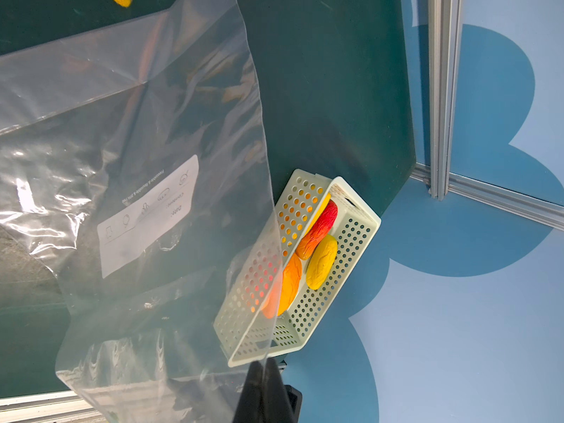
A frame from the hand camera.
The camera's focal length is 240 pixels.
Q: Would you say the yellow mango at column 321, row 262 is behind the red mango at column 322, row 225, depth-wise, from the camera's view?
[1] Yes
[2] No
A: 1
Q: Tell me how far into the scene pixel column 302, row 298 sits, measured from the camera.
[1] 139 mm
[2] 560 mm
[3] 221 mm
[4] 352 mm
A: 2
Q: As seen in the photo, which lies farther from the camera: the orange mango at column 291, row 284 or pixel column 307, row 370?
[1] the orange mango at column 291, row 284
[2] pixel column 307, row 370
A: 2
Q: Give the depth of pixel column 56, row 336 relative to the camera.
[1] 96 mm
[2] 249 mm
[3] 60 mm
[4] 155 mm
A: 2
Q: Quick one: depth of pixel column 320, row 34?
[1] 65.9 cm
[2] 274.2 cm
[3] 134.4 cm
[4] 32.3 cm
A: 4
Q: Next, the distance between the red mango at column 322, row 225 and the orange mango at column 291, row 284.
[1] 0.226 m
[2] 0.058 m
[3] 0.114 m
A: 3
